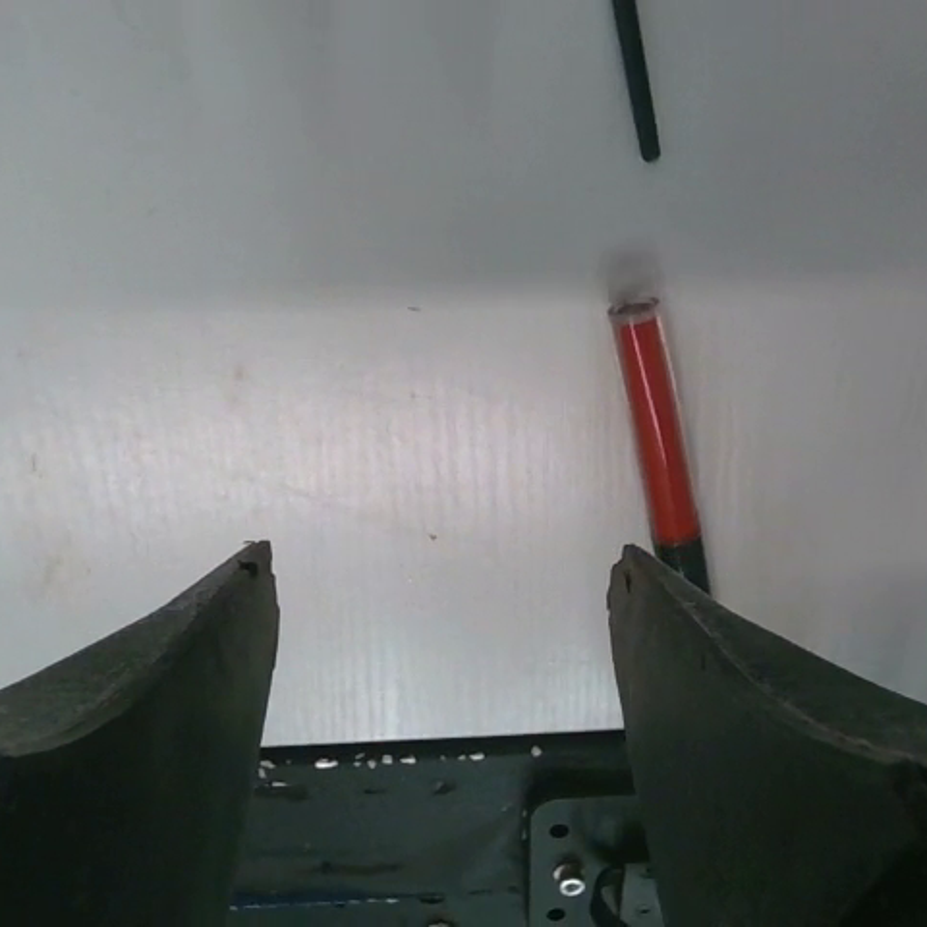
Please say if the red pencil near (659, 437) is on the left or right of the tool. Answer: right
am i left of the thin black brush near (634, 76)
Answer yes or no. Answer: yes
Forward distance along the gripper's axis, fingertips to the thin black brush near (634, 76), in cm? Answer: 10.4 centimeters
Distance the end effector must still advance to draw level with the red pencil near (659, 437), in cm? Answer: 5.9 centimeters
